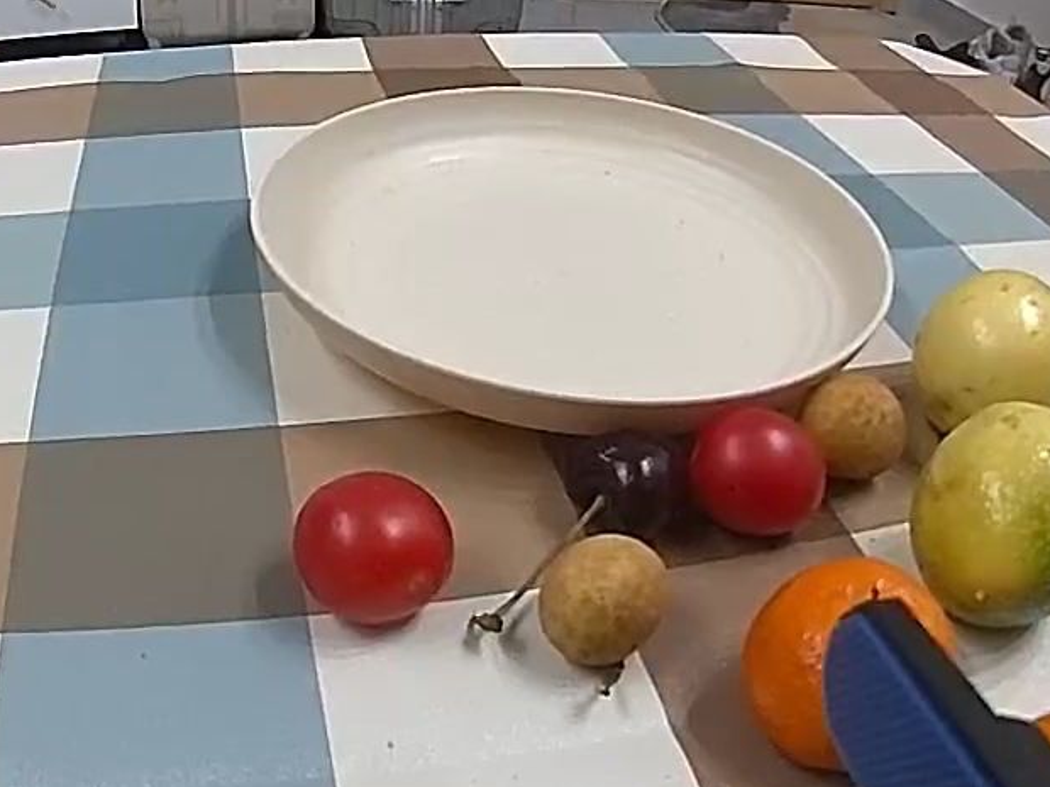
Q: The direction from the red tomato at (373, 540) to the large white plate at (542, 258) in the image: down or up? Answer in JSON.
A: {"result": "up"}
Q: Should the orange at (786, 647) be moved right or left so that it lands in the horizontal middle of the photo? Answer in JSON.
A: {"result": "left"}
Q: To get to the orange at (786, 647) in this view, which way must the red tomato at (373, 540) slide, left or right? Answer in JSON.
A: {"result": "right"}
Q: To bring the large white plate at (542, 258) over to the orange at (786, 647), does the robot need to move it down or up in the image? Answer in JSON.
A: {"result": "down"}
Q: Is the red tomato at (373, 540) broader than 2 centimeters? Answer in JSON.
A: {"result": true}
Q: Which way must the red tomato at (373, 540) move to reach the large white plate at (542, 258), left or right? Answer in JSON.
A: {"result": "right"}
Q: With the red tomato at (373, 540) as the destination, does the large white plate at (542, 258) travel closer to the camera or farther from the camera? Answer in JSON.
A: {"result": "closer"}
